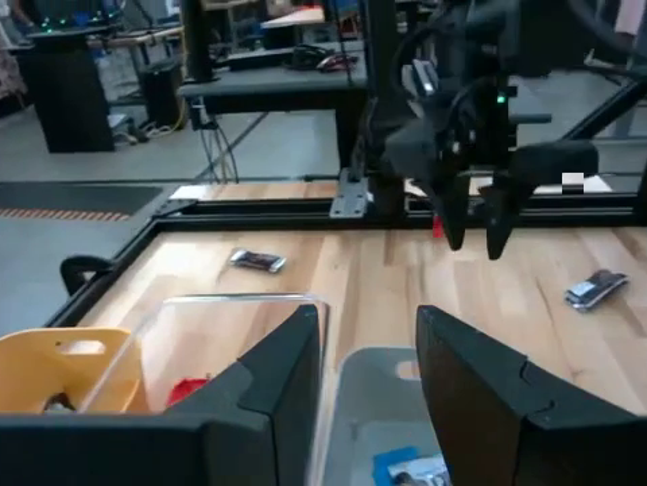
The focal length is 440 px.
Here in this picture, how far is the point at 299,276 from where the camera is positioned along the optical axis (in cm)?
56.9

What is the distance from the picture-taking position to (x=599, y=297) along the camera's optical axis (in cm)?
46.3

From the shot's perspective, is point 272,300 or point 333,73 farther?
point 333,73

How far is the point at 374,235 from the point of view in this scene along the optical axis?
2.099 ft

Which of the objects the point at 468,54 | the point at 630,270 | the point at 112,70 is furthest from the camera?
the point at 112,70

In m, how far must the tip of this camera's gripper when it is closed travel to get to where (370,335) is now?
0.362

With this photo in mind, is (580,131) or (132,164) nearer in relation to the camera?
(580,131)

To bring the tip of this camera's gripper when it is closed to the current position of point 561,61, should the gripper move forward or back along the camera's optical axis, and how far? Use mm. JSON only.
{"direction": "forward", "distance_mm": 163}

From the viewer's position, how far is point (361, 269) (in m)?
0.567

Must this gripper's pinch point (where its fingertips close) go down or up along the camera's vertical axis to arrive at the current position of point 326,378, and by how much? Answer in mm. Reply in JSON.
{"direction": "down", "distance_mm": 110}

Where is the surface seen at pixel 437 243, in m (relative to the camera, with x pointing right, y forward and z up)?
(0.158, 0.604, -0.001)

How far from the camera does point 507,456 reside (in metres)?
0.062

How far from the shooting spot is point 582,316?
0.454 metres

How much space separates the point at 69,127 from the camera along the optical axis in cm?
401.5

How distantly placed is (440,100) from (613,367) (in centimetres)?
29.0

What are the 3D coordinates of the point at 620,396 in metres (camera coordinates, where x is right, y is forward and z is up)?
(0.254, 0.366, -0.131)

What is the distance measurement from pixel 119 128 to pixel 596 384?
15.184ft

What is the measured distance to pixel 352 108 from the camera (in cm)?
92.2

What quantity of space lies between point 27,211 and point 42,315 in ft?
4.601

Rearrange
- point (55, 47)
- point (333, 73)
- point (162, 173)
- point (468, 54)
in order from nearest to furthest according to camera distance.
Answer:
point (468, 54) < point (333, 73) < point (162, 173) < point (55, 47)

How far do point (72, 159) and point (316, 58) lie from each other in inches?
144.86

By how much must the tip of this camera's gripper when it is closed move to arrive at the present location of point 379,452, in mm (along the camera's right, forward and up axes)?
(33, 231, -145)

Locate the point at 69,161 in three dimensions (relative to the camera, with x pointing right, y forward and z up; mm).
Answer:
(-2271, 3910, 728)

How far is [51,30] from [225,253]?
174.83 inches

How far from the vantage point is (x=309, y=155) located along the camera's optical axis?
343.0 centimetres

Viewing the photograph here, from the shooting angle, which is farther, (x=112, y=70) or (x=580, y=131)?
(x=112, y=70)

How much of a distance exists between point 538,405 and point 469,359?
0.016 metres
